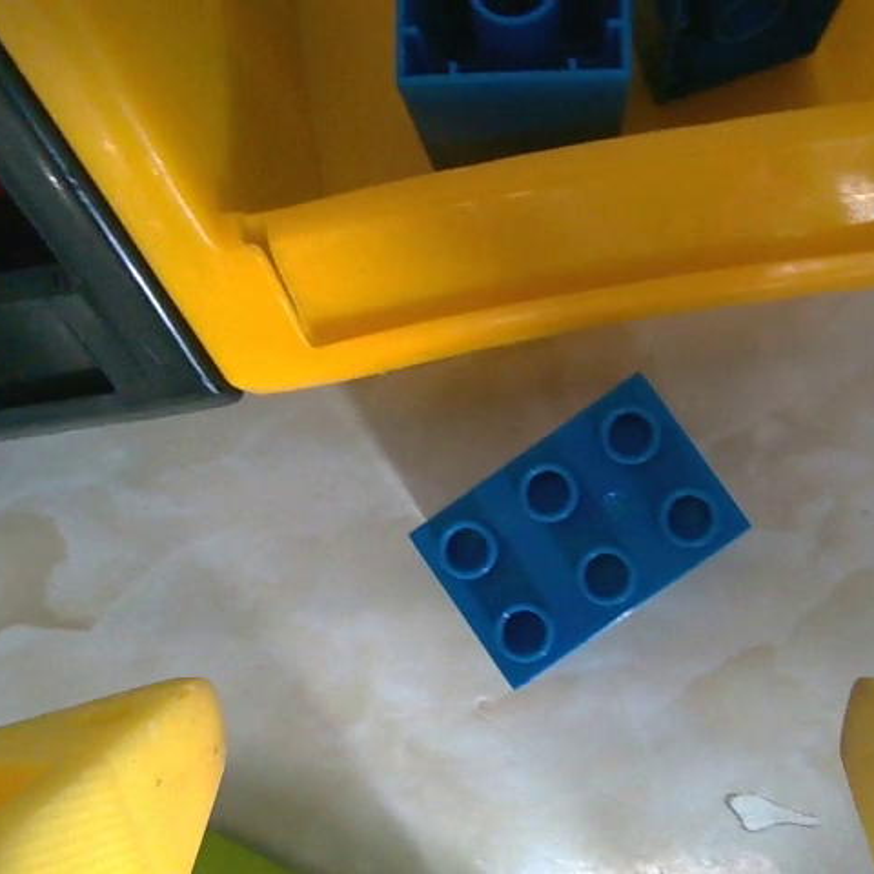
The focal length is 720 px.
In which vertical direction, as seen in the image, should the gripper move to get farther from the yellow-orange bin at (576, 223)?
1: down
2: up
Answer:
1
Looking at the picture, is the blue six-stud brick at (579, 528) down or up from the yellow-orange bin at (576, 223)? Just say which.
1: up
2: down
Answer:
2
